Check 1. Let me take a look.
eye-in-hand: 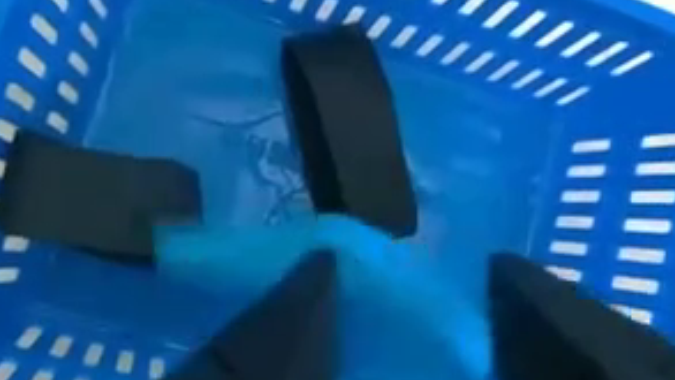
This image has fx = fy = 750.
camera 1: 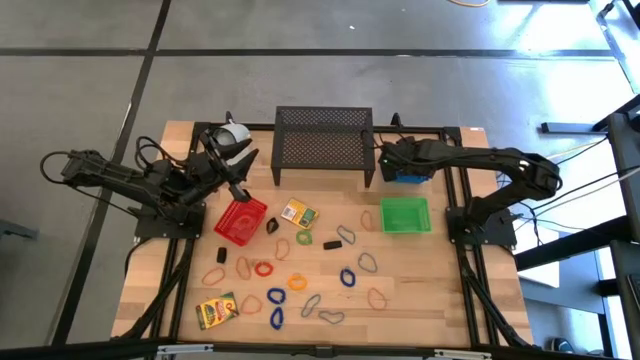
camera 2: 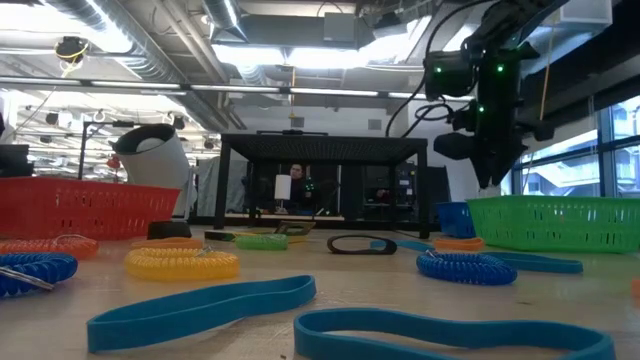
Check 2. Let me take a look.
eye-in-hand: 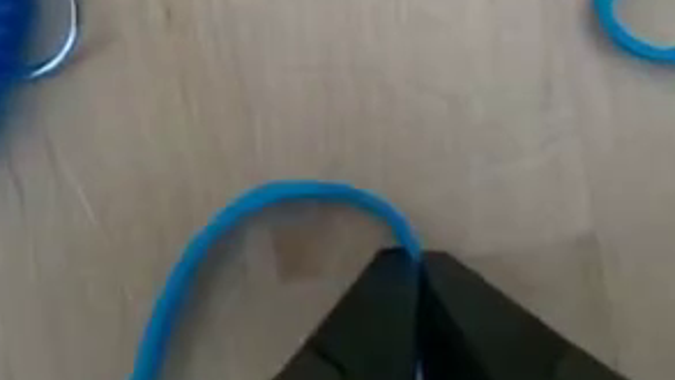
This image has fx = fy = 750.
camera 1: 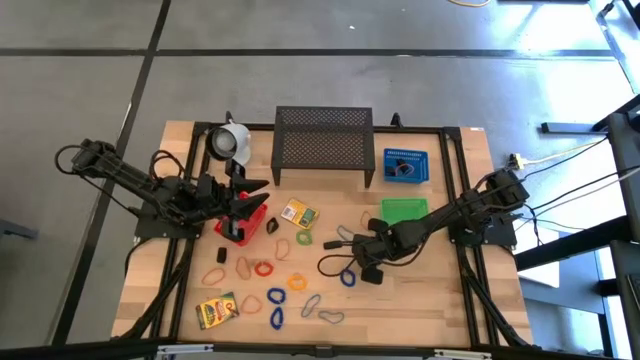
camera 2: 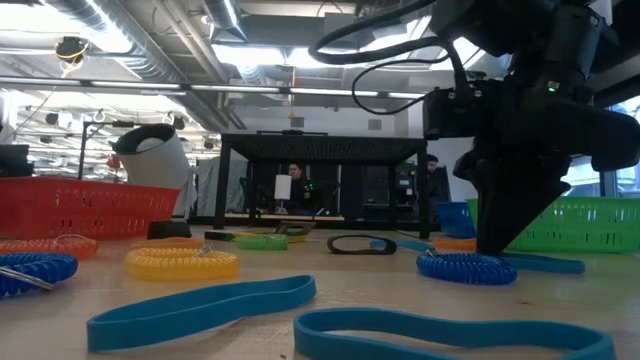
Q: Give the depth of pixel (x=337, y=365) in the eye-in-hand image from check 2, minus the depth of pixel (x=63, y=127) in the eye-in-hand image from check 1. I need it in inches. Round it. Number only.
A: -4
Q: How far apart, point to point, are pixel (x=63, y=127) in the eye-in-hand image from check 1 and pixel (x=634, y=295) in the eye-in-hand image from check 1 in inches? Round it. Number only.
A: 5
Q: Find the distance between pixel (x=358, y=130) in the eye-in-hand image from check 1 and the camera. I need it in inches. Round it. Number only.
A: 7
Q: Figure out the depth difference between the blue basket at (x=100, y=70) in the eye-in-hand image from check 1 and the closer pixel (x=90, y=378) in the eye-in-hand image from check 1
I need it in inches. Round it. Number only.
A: 1
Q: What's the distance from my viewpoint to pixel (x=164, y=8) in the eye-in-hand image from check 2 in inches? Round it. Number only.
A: 4
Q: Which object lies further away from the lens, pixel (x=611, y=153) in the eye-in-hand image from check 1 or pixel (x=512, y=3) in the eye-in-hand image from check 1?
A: pixel (x=611, y=153) in the eye-in-hand image from check 1
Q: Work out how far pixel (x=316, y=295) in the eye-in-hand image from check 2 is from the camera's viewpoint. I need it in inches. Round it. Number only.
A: 4
